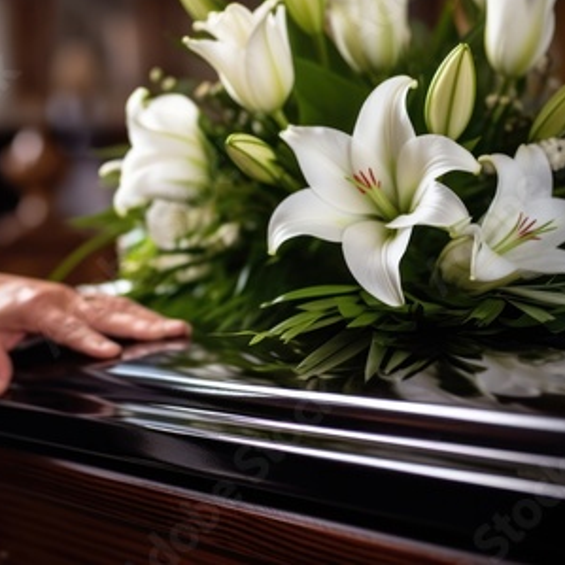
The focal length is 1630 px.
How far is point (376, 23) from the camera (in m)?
1.250
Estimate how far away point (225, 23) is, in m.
1.164
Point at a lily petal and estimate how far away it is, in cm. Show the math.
Position in the image: (382, 131)
Edges: (388, 195), (395, 76)
Size in pixels = √((395 − 388)² + (195 − 76)²) = 119 px
Physical size ≈ 7.7 cm
Distance = focal length × physical size / size in pixels = 1630 × 7.7 / 119 = 105.5 cm
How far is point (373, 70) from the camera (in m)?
1.256
